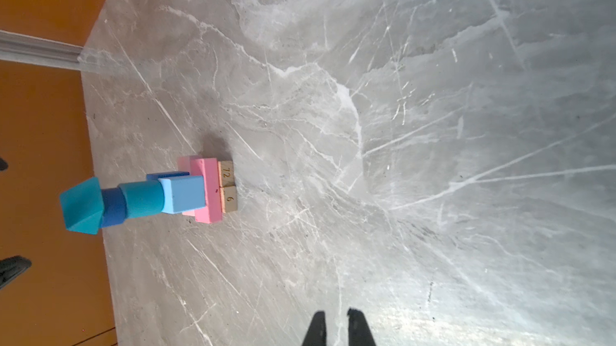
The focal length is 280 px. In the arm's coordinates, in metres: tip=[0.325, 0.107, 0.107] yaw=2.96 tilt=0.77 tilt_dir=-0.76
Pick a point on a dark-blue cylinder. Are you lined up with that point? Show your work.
Dark-blue cylinder: pixel (115, 207)
Where the gripper would land if lowered straight down: (432, 246)
Gap right in the image: about -0.227 m
Gap up in the image: about 0.009 m
Image right, in the arm's axes = (cos(yaw), sin(yaw)) = (cos(2.96), sin(2.96)) = (-0.984, 0.181)
Image up, in the arm's axes = (-sin(yaw), cos(yaw)) = (-0.181, -0.984)
Move = gap right * image right + gap up * image up = -0.227 * (-0.984, 0.181) + 0.009 * (-0.181, -0.984) = (0.222, -0.050) m
New position = tip + move = (0.325, 0.107) + (0.222, -0.050) = (0.547, 0.057) m
Distance to move = sqrt(0.222^2 + (-0.050)^2) = 0.228 m
Lined up (within 0.02 m)? 0.228 >= 0.02, so no
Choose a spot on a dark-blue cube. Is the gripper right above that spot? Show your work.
Dark-blue cube: pixel (167, 175)
Where the gripper would land if lowered straight down: (432, 246)
Gap right in the image: about -0.243 m
Gap up in the image: about 0.030 m
Image right, in the arm's axes = (cos(yaw), sin(yaw)) = (cos(2.96), sin(2.96)) = (-0.984, 0.181)
Image up, in the arm's axes = (-sin(yaw), cos(yaw)) = (-0.181, -0.984)
Move = gap right * image right + gap up * image up = -0.243 * (-0.984, 0.181) + 0.030 * (-0.181, -0.984) = (0.234, -0.074) m
New position = tip + move = (0.325, 0.107) + (0.234, -0.074) = (0.559, 0.033) m
Distance to move = sqrt(0.234^2 + (-0.074)^2) = 0.245 m
Lined up (within 0.02 m)? 0.245 >= 0.02, so no
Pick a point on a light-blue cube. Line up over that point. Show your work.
Light-blue cube: pixel (183, 194)
Where the gripper would land if lowered straight down: (432, 246)
Gap right in the image: about -0.213 m
Gap up in the image: about 0.015 m
Image right, in the arm's axes = (cos(yaw), sin(yaw)) = (cos(2.96), sin(2.96)) = (-0.984, 0.181)
Image up, in the arm's axes = (-sin(yaw), cos(yaw)) = (-0.181, -0.984)
Move = gap right * image right + gap up * image up = -0.213 * (-0.984, 0.181) + 0.015 * (-0.181, -0.984) = (0.207, -0.053) m
New position = tip + move = (0.325, 0.107) + (0.207, -0.053) = (0.532, 0.054) m
Distance to move = sqrt(0.207^2 + (-0.053)^2) = 0.214 m
Already lined up (within 0.02 m)? 0.214 >= 0.02, so no
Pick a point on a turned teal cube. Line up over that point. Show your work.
Turned teal cube: pixel (80, 205)
Where the gripper would land if lowered straight down: (432, 246)
Gap right in the image: about -0.233 m
Gap up in the image: about 0.013 m
Image right, in the arm's axes = (cos(yaw), sin(yaw)) = (cos(2.96), sin(2.96)) = (-0.984, 0.181)
Image up, in the arm's axes = (-sin(yaw), cos(yaw)) = (-0.181, -0.984)
Move = gap right * image right + gap up * image up = -0.233 * (-0.984, 0.181) + 0.013 * (-0.181, -0.984) = (0.227, -0.055) m
New position = tip + move = (0.325, 0.107) + (0.227, -0.055) = (0.552, 0.052) m
Distance to move = sqrt(0.227^2 + (-0.055)^2) = 0.234 m
Already lined up (within 0.02 m)? 0.234 >= 0.02, so no
